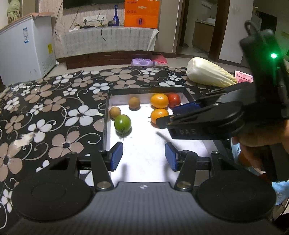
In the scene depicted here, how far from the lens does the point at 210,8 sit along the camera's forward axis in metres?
2.46

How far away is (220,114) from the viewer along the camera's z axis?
4.25 inches

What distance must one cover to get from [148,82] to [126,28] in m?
1.34

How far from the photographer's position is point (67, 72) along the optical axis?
1488 millimetres

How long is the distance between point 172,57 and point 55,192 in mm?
2380

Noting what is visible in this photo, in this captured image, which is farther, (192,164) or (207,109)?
(207,109)

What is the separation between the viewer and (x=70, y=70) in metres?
1.54

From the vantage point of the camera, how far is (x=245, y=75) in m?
0.42

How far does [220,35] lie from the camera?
6.624ft

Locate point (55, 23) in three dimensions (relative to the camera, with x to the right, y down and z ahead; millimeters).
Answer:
(-1331, -1336, 1341)

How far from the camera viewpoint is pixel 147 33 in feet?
4.77

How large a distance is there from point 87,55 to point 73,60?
0.21 meters

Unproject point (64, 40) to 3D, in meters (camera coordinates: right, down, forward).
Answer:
(-0.980, -0.896, 1.270)

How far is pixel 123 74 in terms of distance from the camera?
432 millimetres

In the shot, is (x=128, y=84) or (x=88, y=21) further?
(x=88, y=21)

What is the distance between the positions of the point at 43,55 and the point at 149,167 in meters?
1.90

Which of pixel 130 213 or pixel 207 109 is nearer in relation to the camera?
pixel 130 213
